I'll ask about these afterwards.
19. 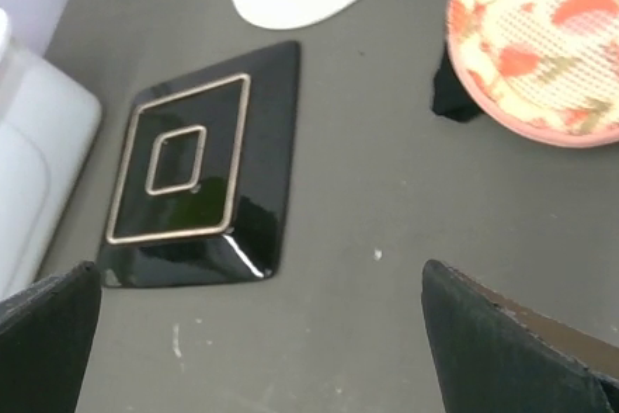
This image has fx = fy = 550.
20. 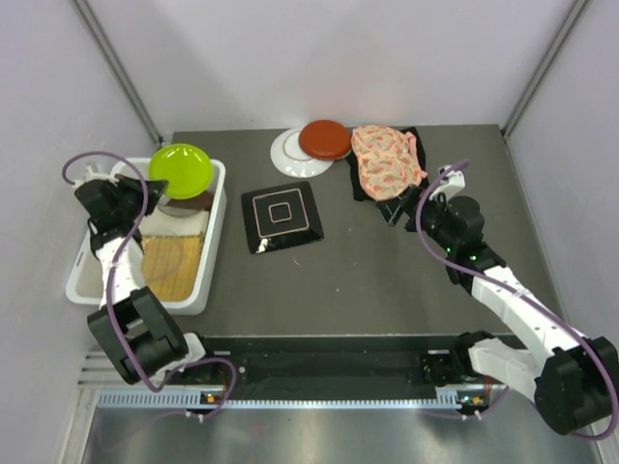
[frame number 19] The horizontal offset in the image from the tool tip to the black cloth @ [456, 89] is 12.0 cm right.
